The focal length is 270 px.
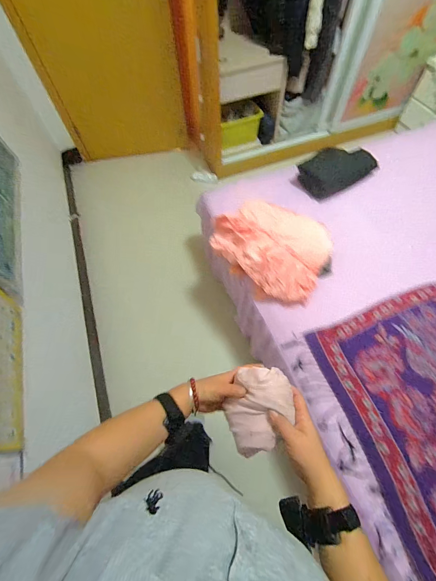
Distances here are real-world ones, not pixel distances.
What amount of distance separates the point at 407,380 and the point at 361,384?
15.7cm

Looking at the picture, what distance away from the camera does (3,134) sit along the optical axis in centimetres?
191.9

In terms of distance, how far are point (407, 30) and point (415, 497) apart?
281.6cm

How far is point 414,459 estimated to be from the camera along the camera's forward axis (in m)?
0.780

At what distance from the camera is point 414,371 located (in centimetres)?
90.0

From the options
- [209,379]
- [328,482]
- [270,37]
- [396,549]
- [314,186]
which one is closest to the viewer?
[328,482]

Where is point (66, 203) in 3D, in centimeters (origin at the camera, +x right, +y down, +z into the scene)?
(-121.8, -70.3, 215.2)

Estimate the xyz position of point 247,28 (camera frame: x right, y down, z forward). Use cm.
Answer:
(20.2, -175.3, 176.8)

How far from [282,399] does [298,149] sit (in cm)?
254.5

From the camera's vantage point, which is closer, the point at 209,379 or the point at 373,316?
the point at 209,379

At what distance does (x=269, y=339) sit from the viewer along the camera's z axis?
1.017 metres

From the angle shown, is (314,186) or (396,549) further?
(314,186)

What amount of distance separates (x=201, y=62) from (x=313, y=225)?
4.361 ft

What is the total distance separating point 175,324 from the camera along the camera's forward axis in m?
2.226

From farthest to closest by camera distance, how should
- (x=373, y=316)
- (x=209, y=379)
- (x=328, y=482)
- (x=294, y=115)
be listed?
(x=294, y=115) > (x=373, y=316) > (x=209, y=379) > (x=328, y=482)

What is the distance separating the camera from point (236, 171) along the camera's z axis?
239.0 centimetres

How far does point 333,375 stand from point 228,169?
6.541 feet

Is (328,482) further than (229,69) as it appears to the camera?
No

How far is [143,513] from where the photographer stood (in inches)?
8.49

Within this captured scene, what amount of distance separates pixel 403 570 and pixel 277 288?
32.14 inches

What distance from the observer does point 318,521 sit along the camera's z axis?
367 mm

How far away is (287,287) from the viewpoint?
973 millimetres

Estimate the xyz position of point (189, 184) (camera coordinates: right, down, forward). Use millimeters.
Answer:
(-268, -1016, 2553)
